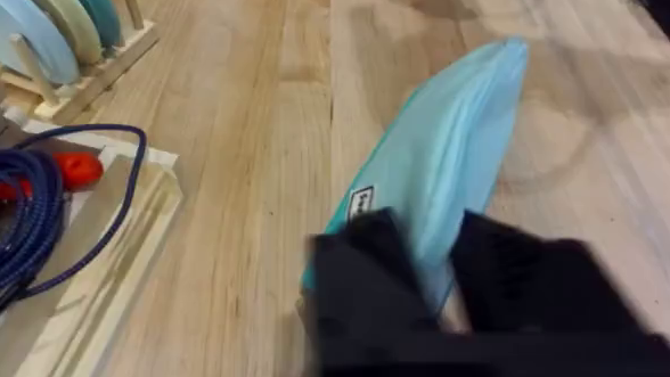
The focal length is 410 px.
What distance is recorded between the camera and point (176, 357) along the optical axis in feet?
0.72

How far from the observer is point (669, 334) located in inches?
10.41

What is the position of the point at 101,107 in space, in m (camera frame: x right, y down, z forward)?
(-0.179, -0.062, 0.314)

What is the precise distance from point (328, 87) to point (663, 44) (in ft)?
1.26

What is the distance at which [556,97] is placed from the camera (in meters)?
0.39

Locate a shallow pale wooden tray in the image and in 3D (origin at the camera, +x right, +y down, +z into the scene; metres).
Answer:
(121, 252), at (-0.123, 0.037, 0.236)

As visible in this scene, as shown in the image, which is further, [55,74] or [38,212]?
[55,74]

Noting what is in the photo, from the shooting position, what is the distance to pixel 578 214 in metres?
0.31

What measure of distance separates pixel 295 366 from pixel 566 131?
298 mm

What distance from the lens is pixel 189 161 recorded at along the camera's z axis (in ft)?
0.97

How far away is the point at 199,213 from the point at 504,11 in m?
0.40

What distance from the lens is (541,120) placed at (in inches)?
14.45

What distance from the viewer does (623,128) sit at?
374 mm

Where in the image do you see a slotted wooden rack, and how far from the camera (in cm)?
[87,75], 30.9 cm

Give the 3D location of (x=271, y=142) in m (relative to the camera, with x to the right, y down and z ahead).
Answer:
(-0.048, -0.035, 0.314)

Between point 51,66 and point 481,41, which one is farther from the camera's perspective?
point 481,41

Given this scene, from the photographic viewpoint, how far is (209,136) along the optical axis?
1.021 feet

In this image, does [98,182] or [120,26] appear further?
[120,26]

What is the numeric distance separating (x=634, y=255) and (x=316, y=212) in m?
0.22

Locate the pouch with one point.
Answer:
[446,165]
